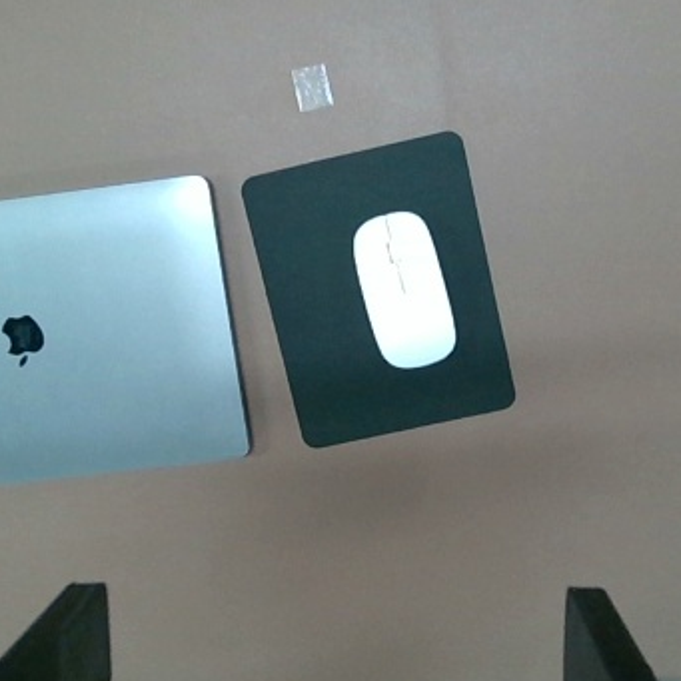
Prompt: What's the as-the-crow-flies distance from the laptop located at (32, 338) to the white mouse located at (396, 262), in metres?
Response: 0.274

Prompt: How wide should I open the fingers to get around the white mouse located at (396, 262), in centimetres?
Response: 5.8

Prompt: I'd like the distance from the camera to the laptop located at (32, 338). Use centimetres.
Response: 57.0

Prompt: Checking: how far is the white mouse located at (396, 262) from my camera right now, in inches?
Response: 22.2

